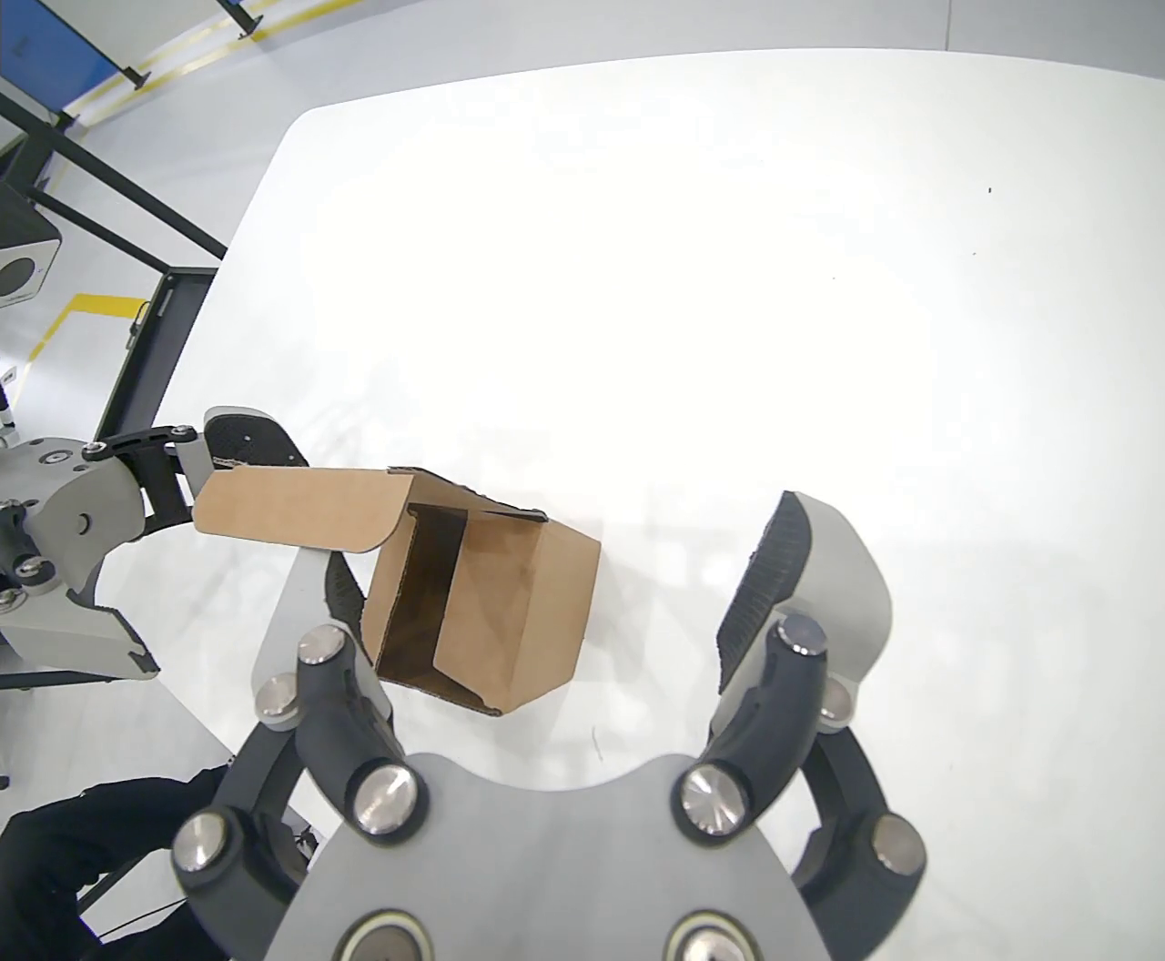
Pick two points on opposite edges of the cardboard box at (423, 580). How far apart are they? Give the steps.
Real span ≈ 17.4 cm
Edge pixels: (197, 501), (582, 637)
Apparent span = sqrt((582 - 197)^2 + (637 - 501)^2) = 408 px
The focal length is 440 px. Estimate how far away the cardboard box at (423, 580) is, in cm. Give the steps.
Distance = focal length * real span / apparent span = 440 * 17.4 / 408 = 18.8 cm
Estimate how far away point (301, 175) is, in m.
0.42
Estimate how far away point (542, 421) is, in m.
0.28
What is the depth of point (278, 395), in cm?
37.0
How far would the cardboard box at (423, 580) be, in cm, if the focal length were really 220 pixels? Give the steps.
Distance = focal length * real span / apparent span = 220 * 17.4 / 408 = 9.4 cm
